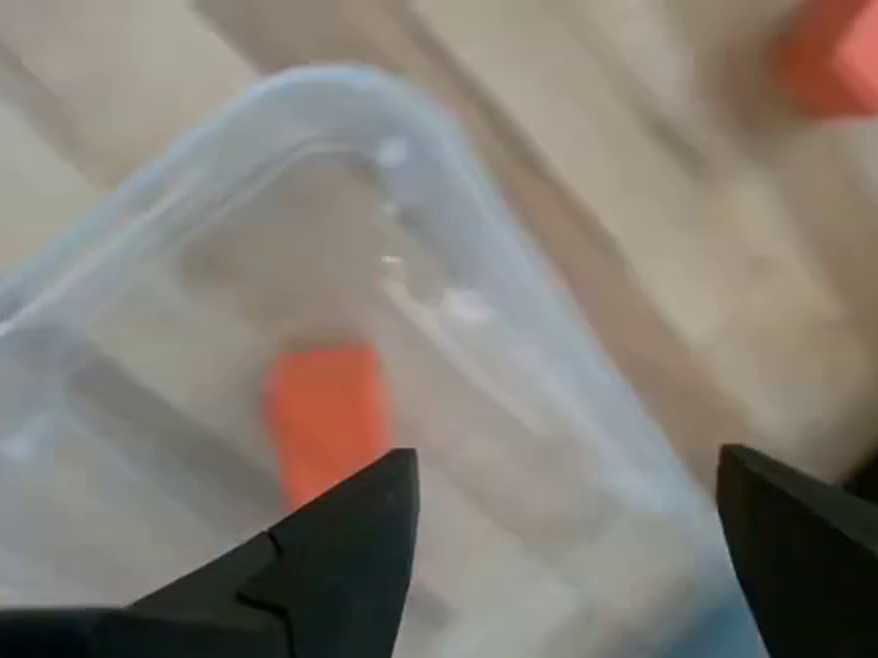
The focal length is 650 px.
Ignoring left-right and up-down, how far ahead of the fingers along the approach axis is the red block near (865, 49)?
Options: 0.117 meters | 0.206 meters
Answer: 0.117 meters
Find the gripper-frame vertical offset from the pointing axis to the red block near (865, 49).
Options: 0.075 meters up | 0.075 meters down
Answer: 0.075 meters up
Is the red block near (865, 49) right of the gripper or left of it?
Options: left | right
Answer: right
